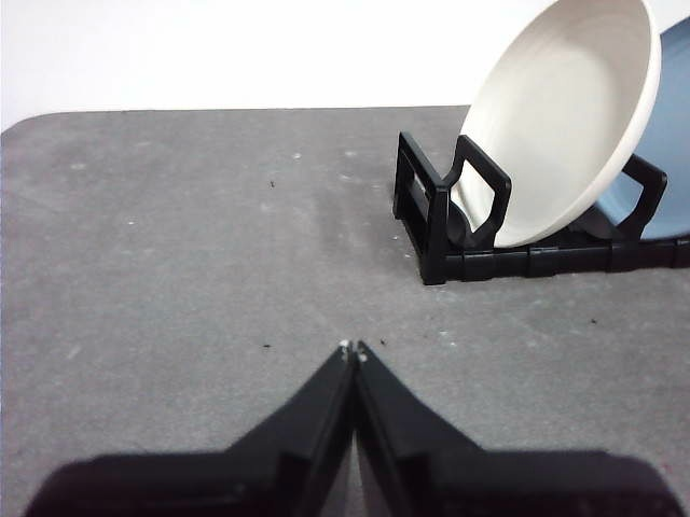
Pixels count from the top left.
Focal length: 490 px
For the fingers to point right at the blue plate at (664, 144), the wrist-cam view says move up.
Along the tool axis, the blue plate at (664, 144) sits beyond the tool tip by 12.5 inches.
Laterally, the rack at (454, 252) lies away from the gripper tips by 2.9 inches to the right.
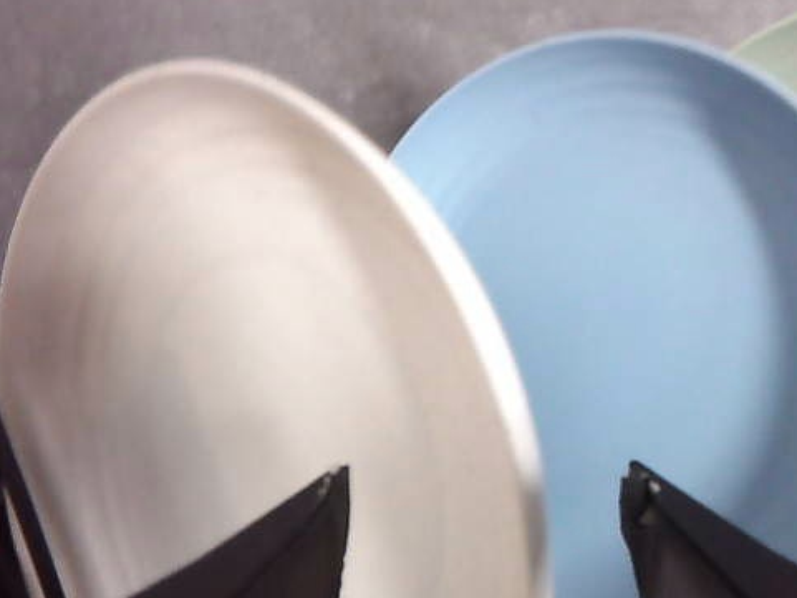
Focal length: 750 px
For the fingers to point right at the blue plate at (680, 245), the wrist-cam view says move up.
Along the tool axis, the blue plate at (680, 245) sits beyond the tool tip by 5.3 inches.
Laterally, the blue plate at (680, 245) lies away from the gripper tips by 2.4 inches to the right.
